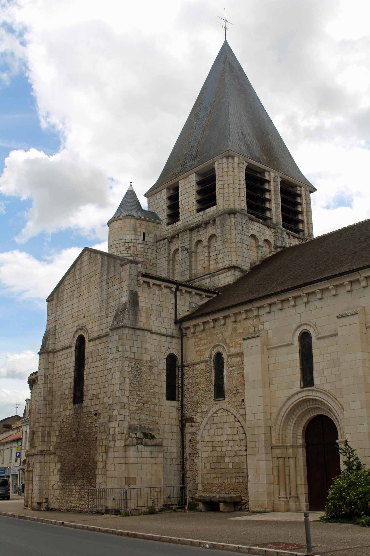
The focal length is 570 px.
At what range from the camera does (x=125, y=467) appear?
801 inches

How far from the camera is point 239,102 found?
110 feet

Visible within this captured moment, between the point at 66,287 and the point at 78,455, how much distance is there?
8.06 m

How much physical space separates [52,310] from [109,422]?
8.83 m

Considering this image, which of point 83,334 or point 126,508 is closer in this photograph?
point 126,508

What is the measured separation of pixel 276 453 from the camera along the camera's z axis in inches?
749

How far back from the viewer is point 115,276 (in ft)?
77.9

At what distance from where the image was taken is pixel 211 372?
22.3 metres

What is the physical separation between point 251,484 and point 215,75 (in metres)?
25.6

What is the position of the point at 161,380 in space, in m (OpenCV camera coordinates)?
(-0.92, 4.09, 22.73)

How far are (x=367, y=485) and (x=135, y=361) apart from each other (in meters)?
10.1

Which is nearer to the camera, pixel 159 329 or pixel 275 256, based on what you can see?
pixel 159 329

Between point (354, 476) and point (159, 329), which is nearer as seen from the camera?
point (354, 476)

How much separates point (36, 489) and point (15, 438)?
33340 mm

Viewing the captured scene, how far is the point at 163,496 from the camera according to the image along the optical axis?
2134 centimetres

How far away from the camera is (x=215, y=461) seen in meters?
21.2

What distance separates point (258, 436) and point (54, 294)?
13.6 meters

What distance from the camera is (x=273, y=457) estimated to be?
19031 mm

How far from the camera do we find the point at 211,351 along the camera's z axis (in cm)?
2247

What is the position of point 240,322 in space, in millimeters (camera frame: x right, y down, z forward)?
(2088, 1688, 21531)

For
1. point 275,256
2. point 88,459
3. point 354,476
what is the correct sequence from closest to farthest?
1. point 354,476
2. point 88,459
3. point 275,256

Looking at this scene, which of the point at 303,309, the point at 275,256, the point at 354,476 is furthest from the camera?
the point at 275,256

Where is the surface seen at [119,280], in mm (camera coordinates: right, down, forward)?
(-2698, 96, 23438)
